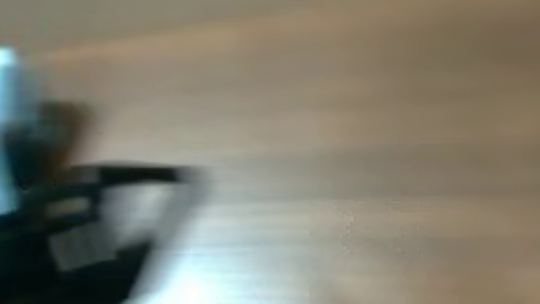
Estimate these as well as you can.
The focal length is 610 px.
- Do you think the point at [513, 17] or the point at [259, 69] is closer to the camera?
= point at [513, 17]
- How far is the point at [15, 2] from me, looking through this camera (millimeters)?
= 746
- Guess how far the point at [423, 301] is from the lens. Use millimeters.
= 468
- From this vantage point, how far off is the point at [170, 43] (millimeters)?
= 760
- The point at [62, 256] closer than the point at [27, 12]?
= yes
